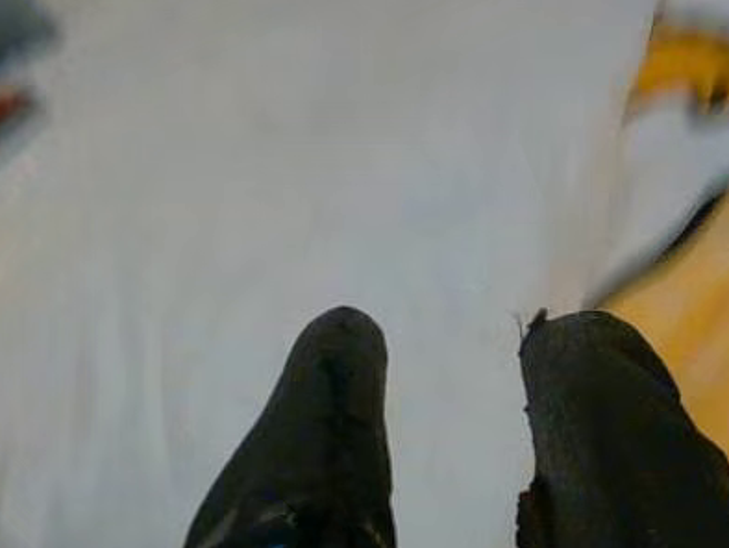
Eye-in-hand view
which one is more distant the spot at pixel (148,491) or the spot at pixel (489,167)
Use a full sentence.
Checking the spot at pixel (148,491) against the spot at pixel (489,167), the farther from the camera turns out to be the spot at pixel (489,167).
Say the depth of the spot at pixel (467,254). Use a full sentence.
Seen from the camera, the spot at pixel (467,254) lies at a depth of 300 millimeters.
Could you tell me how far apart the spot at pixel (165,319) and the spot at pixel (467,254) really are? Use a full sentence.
Taking depth into account, the spot at pixel (165,319) and the spot at pixel (467,254) are 138 millimeters apart.
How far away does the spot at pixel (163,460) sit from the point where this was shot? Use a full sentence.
The spot at pixel (163,460) has a depth from the camera of 291 millimeters.
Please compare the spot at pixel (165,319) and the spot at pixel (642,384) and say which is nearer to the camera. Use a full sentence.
Between the spot at pixel (165,319) and the spot at pixel (642,384), the one that comes first in depth is the spot at pixel (642,384).
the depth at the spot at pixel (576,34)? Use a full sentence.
Along the camera's viewing axis, the spot at pixel (576,34) is 385 millimeters out.
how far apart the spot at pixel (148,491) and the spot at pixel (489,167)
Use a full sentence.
The Euclidean distance from the spot at pixel (148,491) to the spot at pixel (489,167) measures 195 millimeters.
